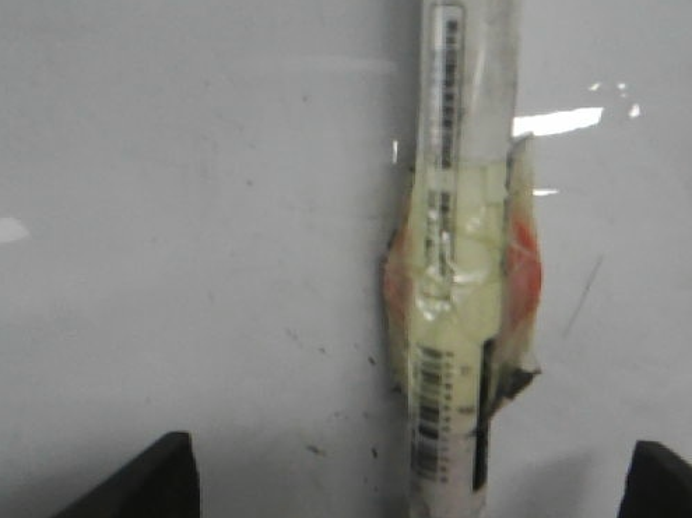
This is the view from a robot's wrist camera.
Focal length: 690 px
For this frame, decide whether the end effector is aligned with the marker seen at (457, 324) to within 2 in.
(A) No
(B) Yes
(B)
